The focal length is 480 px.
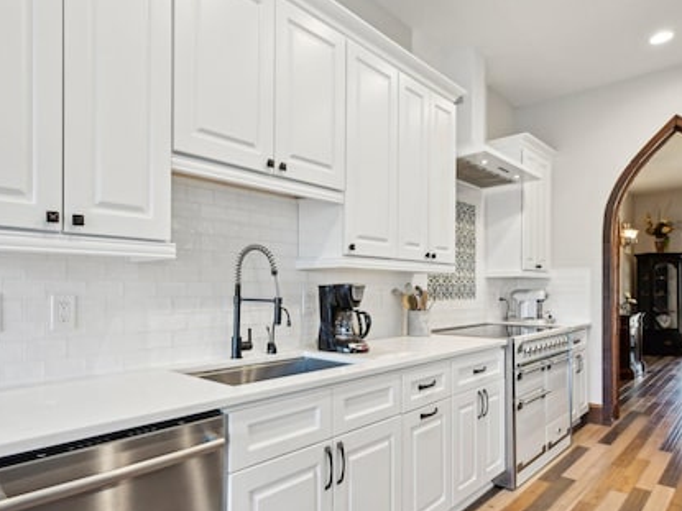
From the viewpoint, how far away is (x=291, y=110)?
2135mm

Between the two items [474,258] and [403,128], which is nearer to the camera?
[403,128]

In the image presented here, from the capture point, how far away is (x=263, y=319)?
232 centimetres

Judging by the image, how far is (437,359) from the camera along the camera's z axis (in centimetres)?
238

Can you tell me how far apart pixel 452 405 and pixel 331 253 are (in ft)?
3.33

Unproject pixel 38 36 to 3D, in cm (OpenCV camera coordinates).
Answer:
(-86, -62, 134)

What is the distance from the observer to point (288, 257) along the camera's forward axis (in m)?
2.47

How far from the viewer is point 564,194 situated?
4951 millimetres

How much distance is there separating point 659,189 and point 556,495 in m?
8.15

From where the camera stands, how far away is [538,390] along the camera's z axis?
336 cm

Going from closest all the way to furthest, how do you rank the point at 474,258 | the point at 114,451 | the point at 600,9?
the point at 114,451 < the point at 600,9 < the point at 474,258

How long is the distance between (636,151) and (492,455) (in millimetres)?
3202

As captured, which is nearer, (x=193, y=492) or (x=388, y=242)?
(x=193, y=492)

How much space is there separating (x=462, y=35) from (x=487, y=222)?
1.60 m

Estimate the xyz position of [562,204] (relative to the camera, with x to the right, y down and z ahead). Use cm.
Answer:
(213, -47, 495)

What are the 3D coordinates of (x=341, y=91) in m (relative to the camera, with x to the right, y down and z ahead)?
(-0.01, -0.78, 2.40)

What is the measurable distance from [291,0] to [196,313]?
1401 mm

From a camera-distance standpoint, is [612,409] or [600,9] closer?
[600,9]

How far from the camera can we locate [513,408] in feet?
9.95

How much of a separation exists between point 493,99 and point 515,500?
3599mm

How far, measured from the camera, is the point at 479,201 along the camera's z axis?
14.8ft

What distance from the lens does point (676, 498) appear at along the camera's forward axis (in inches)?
117

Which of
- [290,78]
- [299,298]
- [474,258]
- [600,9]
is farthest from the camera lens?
[474,258]
